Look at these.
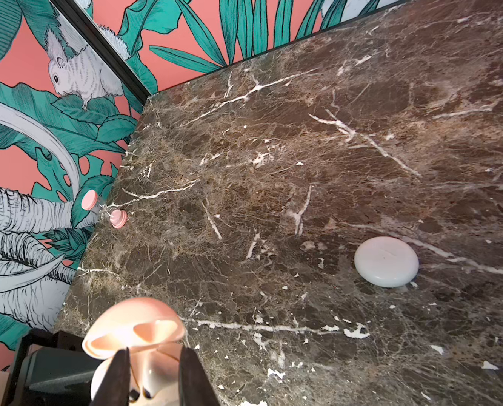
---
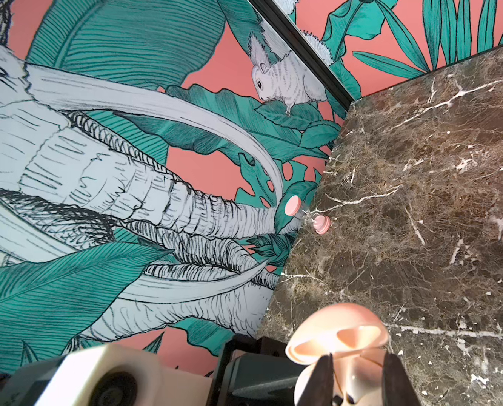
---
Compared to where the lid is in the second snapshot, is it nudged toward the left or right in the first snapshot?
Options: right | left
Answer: left
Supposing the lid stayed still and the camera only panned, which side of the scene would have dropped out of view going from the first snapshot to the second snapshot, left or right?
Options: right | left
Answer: right
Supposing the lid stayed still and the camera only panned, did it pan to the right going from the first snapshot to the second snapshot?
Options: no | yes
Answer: no
